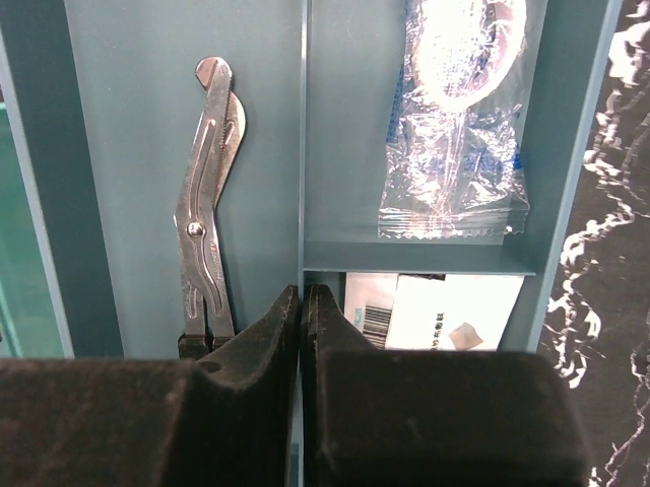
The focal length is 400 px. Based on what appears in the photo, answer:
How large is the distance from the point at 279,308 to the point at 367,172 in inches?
2.08

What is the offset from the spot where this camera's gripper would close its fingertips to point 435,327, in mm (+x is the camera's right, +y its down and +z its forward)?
(49, 13, 0)

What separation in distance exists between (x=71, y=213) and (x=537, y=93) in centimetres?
14.6

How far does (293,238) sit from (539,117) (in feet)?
0.284

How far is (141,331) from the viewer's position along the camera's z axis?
152 mm

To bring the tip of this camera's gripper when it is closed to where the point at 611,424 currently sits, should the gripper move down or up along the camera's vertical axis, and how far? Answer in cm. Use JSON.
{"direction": "down", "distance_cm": 15.1}

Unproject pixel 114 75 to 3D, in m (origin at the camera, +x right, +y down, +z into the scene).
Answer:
(-0.064, -0.052, 0.121)

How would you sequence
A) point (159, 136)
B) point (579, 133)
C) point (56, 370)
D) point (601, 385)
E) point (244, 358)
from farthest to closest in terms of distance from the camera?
point (601, 385)
point (159, 136)
point (579, 133)
point (244, 358)
point (56, 370)

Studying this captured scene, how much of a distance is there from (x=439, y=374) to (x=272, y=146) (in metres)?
0.111

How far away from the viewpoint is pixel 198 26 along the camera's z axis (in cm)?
11.9

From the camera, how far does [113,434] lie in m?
0.029

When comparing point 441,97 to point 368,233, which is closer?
point 441,97

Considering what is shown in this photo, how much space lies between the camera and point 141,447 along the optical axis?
2.9 cm

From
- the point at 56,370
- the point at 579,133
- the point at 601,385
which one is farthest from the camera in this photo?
the point at 601,385

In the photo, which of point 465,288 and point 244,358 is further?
point 465,288

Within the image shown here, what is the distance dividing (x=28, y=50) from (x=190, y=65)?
1.62 inches

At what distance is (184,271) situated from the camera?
0.141 metres

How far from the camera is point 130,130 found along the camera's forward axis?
0.126m

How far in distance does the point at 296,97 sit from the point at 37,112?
7.3cm

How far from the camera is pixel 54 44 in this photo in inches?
4.42

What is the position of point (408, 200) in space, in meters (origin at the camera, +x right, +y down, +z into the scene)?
(0.027, -0.015, 0.131)

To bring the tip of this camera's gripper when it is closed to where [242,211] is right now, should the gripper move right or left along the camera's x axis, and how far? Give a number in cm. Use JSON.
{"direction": "left", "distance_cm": 2.1}

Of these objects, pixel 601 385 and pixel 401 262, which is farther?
pixel 601 385

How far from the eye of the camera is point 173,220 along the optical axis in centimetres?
13.8

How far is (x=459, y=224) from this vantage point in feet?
0.436

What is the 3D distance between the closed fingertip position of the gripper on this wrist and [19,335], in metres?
0.170

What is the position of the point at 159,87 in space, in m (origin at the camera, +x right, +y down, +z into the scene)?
(-0.051, -0.050, 0.123)
